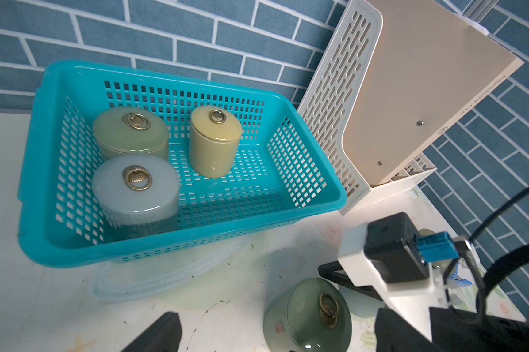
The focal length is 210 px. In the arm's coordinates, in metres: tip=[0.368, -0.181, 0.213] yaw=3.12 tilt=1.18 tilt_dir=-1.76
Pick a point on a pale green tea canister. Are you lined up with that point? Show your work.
Pale green tea canister: at (128, 129)
Going straight down, the gripper lands at: (212, 350)
Error right in the image ≈ -0.153 m
Error up in the image ≈ 0.197 m
Image right, in the arm's axes = (cos(yaw), sin(yaw)) = (cos(3.12), sin(3.12)) = (-1.000, 0.022)
Image up, in the arm's axes = (-sin(yaw), cos(yaw)) = (-0.022, -1.000)
Move = error right · image right + error up · image up = -0.153 · (-1.000, 0.022) + 0.197 · (-0.022, -1.000) = (0.149, -0.200) m
Goal = tip + move = (0.368, -0.181) + (0.149, -0.200) = (0.517, -0.381) m
Distance to move = √(0.149² + (-0.200)²) = 0.249 m
Lined up (within 0.02 m)? 0.249 ≥ 0.02, so no
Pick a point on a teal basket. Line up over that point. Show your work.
Teal basket: at (281, 185)
Going straight down, the gripper lands at: (212, 350)
Error right in the image ≈ 0.087 m
Error up in the image ≈ 0.263 m
Image right, in the arm's axes = (cos(yaw), sin(yaw)) = (cos(3.12), sin(3.12)) = (-1.000, 0.022)
Image up, in the arm's axes = (-sin(yaw), cos(yaw)) = (-0.022, -1.000)
Move = error right · image right + error up · image up = 0.087 · (-1.000, 0.022) + 0.263 · (-0.022, -1.000) = (-0.093, -0.261) m
Goal = tip + move = (0.368, -0.181) + (-0.093, -0.261) = (0.275, -0.442) m
Distance to move = √((-0.093)² + (-0.261)²) = 0.277 m
Lined up before the move (within 0.02 m)? 0.277 ≥ 0.02, so no
